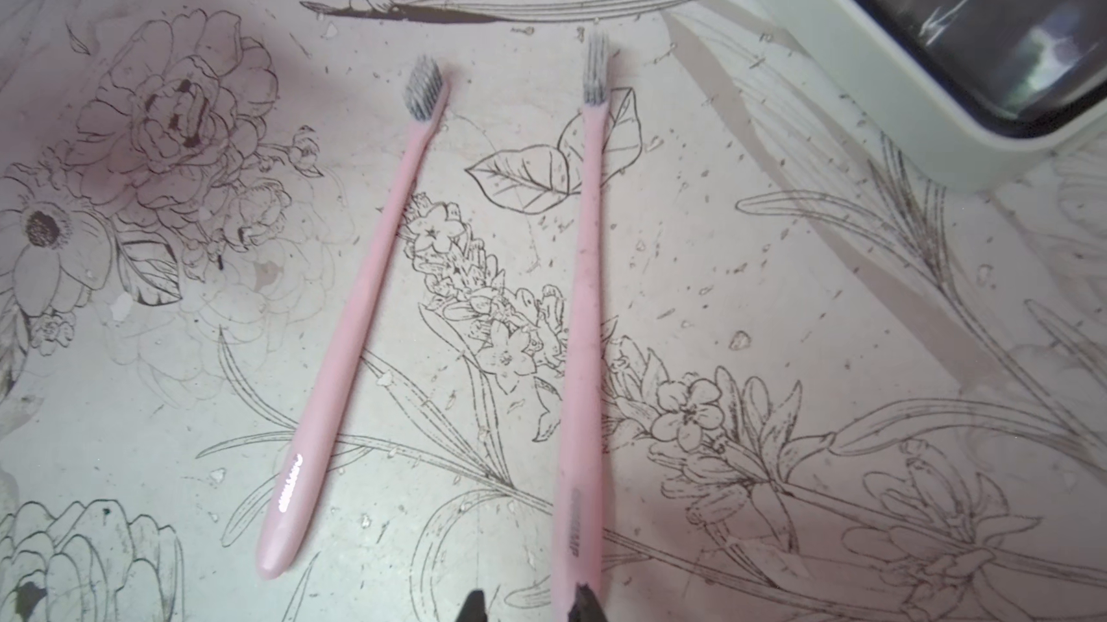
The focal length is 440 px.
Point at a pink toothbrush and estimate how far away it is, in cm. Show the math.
Pixel: (289, 511)
Opposite edges: (268, 578), (436, 67)
Apparent size = sqrt((436 - 268)^2 + (578 - 67)^2) = 538 px
Actual size ≈ 18.0 cm
Depth = focal length * actual size / apparent size = 440 * 18.0 / 538 = 14.7 cm
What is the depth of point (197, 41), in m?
0.206
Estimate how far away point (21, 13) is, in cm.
23.6
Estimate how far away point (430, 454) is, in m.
0.152
